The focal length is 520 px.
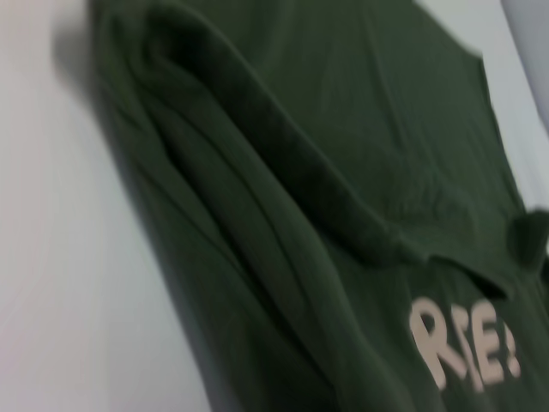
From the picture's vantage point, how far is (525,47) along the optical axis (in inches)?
35.52

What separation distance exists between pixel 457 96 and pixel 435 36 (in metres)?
0.07

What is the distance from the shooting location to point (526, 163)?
664mm

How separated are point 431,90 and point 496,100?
0.724 ft

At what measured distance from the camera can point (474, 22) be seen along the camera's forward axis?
71.9cm

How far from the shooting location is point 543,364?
0.44 metres

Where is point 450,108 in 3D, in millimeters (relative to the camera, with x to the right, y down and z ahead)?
(174, -97, 505)

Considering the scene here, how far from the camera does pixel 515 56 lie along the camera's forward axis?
866 millimetres

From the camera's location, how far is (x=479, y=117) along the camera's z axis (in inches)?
22.20

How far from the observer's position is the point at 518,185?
1.972ft

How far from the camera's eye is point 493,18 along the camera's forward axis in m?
0.84

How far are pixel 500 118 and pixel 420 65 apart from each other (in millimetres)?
219

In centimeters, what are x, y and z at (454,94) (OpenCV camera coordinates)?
(18.6, -11.5, 52.8)

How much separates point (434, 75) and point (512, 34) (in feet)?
1.71

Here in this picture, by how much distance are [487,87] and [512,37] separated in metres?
0.37

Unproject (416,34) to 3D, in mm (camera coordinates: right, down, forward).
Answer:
(141, -167, 503)

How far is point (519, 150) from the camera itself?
2.173 ft
